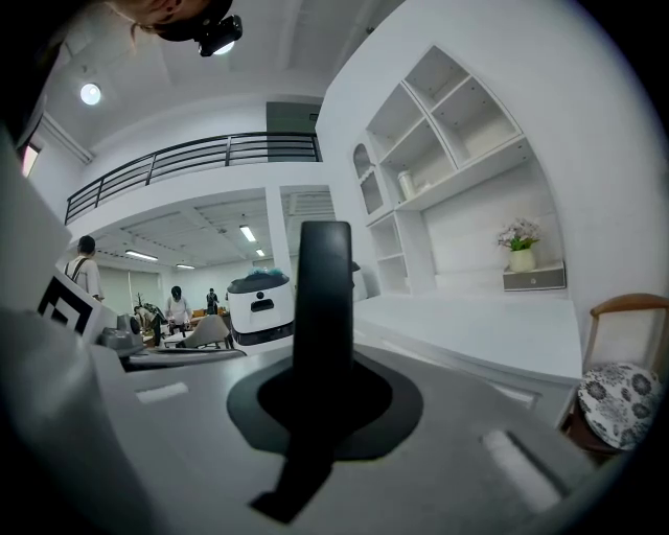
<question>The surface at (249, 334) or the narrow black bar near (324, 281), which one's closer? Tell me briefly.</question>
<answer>The narrow black bar near (324, 281), by the look of it.</answer>
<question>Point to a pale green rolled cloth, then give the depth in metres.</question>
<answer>I can't tell, because I don't see any pale green rolled cloth.</answer>
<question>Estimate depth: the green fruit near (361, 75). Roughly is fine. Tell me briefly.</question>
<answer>The camera can't see the green fruit from here.</answer>
